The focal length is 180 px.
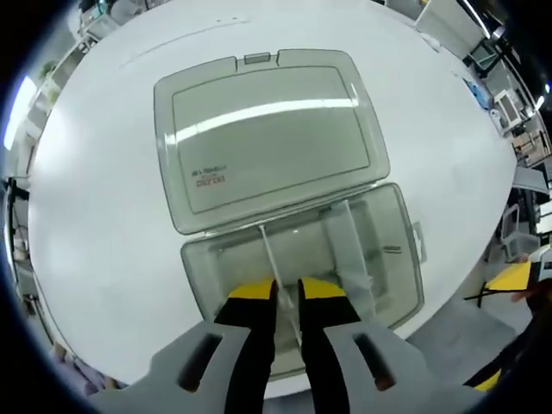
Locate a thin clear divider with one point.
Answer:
[266, 245]

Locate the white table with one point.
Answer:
(96,197)

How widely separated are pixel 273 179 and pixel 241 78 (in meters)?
0.081

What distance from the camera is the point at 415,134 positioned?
19.9 cm

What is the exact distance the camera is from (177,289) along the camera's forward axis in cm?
13.4

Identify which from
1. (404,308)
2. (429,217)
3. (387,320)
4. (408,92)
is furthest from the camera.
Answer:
(408,92)

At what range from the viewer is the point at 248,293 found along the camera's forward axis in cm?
8.9

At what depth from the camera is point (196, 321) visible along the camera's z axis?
12.9 centimetres

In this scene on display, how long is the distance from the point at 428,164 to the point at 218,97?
10.27 inches

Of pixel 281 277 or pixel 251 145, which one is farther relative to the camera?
pixel 281 277

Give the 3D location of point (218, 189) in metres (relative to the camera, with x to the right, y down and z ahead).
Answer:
(-0.043, -0.007, 0.116)

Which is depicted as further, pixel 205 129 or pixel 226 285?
pixel 226 285

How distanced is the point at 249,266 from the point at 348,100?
0.529 ft

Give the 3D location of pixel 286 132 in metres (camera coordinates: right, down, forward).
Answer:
(0.002, -0.048, 0.123)

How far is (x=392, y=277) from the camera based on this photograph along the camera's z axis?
0.142m

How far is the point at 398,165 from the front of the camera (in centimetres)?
18.3

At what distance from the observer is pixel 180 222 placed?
0.104 metres

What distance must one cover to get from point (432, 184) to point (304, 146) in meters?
0.196

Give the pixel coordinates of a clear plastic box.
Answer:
(379, 260)

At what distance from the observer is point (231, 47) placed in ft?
0.655
